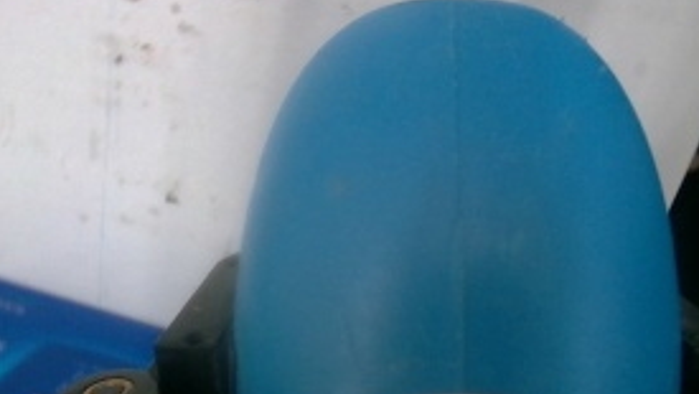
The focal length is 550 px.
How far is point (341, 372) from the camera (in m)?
0.07
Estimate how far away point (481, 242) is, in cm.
6.9
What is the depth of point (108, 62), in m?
0.29
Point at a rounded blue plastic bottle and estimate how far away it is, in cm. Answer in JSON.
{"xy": [458, 260], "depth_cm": 6.8}
